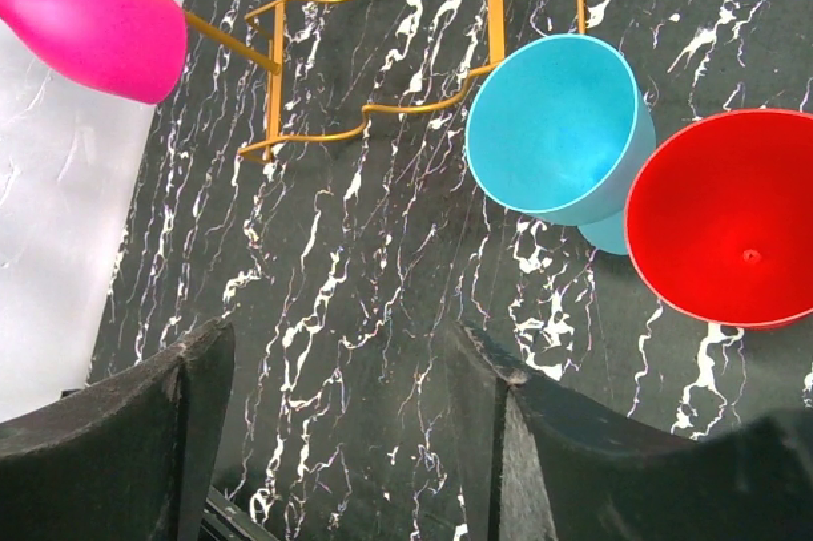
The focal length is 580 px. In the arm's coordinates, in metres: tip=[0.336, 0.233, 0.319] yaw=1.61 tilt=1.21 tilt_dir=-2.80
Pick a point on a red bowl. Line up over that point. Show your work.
Red bowl: at (753, 217)
Spot straight below the gripper: (633, 368)
Error right in the picture ≈ 0.084 m
Error up in the picture ≈ 0.069 m
Picture right, in the arm's axes = (cos(yaw), sin(yaw)) = (cos(1.61), sin(1.61)) = (-0.039, 0.999)
Picture up, in the arm's axes = (-sin(yaw), cos(yaw)) = (-0.999, -0.039)
Move = error right · picture right + error up · picture up = 0.084 · (-0.039, 0.999) + 0.069 · (-0.999, -0.039) = (-0.072, 0.081) m
Goal = tip + move = (0.336, 0.233) + (-0.072, 0.081) = (0.264, 0.314) m
Length of the move = √((-0.072)² + 0.081²) = 0.108 m
Lined up already (within 0.02 m)? 0.108 ≥ 0.02, so no
